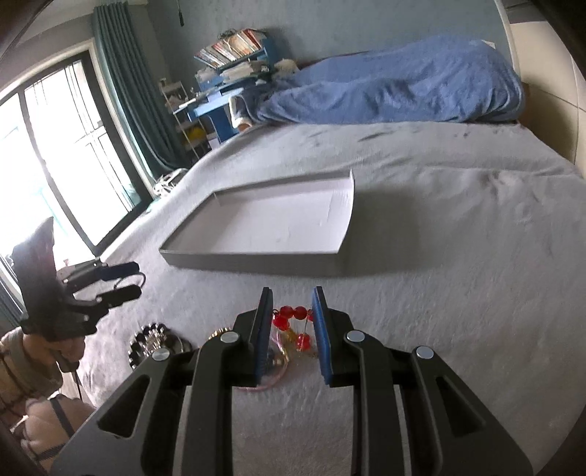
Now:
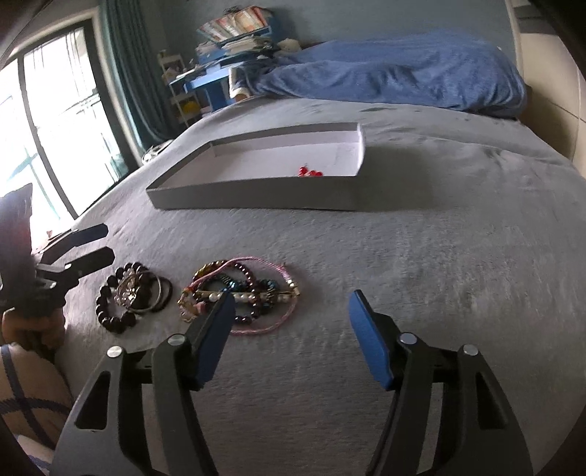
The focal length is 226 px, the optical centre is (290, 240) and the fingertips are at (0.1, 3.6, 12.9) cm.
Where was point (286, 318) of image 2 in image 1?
[278, 379]
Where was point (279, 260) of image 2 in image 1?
[275, 328]
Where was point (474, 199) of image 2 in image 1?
[461, 249]
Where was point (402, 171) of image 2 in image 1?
[392, 222]
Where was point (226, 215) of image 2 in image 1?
[232, 280]
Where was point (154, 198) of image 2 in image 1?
[166, 258]
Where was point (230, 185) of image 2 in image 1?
[231, 257]
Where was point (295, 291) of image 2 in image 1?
[286, 357]
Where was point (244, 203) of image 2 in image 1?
[246, 269]
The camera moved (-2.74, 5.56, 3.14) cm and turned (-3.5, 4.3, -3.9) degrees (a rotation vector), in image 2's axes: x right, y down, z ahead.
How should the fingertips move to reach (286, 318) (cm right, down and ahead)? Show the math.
Same point in image 1: (278, 379)
Lens distortion: too large to triangulate
Estimated depth ≈ 14.0 cm
Right of the camera ≈ -0.3 cm
Down from the camera ≈ 5.1 cm
Offset = (right, down, depth) - fingertips = (-0.3, 5.1, 14.0) - (0.1, 3.6, 12.9) = (-0.4, 1.5, 1.1) cm
Would closing now pinch that exact spot? maybe
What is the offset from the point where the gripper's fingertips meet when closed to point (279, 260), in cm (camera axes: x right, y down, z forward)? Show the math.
Same point in image 1: (275, 328)
Lens distortion: too large to triangulate
Estimated depth ≈ 18.0 cm
Right of the camera = (x - centre x) * depth / focal length = (279 - 290) * 18.0 / 226 = -0.9 cm
Down from the camera = (y - centre y) * depth / focal length = (260 - 240) * 18.0 / 226 = 1.6 cm
Offset = (right, down, depth) - fingertips = (-0.9, 1.6, 18.0) - (0.1, 3.6, 12.9) = (-1.0, -2.0, 5.1) cm
Would closing now pinch that exact spot? no
